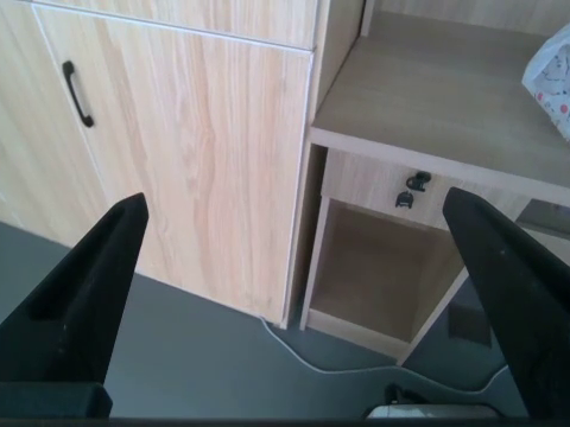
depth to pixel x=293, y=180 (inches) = 25.8
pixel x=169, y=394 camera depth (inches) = 37.7
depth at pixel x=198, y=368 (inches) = 39.5
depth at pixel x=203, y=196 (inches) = 29.6
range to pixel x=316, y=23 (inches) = 18.7
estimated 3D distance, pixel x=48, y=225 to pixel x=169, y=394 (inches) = 23.1
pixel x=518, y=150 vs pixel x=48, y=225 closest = pixel x=518, y=150
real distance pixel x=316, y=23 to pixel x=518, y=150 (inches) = 13.0
